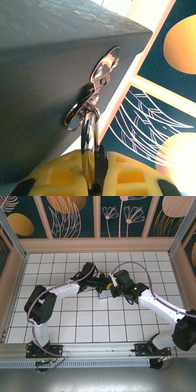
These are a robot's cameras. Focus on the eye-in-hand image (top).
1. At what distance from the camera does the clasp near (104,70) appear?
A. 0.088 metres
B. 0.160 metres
A. 0.088 metres
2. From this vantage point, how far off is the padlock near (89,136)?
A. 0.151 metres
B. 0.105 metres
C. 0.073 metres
C. 0.073 metres
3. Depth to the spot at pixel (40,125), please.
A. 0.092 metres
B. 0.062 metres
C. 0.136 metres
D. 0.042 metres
B. 0.062 metres
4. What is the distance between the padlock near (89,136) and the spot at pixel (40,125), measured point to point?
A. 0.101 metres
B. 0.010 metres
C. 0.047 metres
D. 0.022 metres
D. 0.022 metres
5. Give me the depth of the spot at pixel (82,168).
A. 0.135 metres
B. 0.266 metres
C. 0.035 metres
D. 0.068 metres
D. 0.068 metres
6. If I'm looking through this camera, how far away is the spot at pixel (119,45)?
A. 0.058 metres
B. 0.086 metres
B. 0.086 metres
